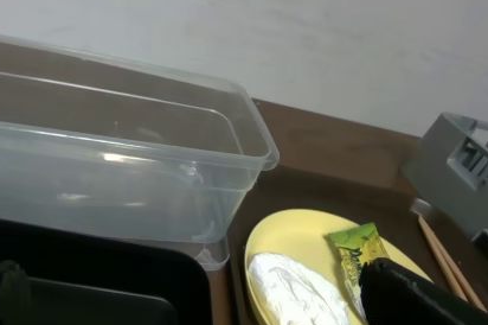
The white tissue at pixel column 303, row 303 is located 8 in from the end effector's fingertips.
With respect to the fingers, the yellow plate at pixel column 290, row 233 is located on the right.
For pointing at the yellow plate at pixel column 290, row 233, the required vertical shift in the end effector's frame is down.
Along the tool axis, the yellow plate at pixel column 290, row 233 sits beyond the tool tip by 9 in.
